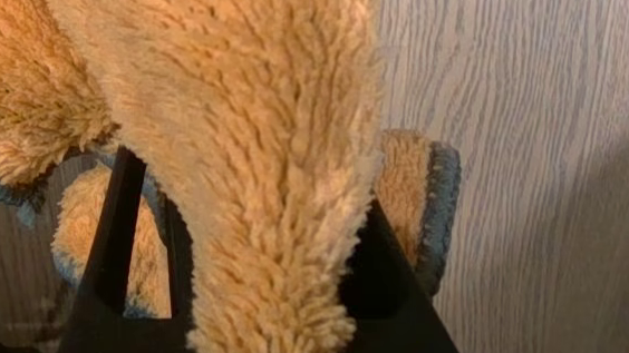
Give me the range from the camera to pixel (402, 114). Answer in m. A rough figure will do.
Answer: 0.48 metres
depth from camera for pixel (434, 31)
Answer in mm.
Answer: 459 millimetres
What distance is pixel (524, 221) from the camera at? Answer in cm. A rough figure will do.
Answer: 54 centimetres
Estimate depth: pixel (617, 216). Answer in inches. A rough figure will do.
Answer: 21 inches
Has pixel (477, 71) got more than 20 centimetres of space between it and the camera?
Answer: Yes
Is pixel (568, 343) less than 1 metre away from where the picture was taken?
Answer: Yes
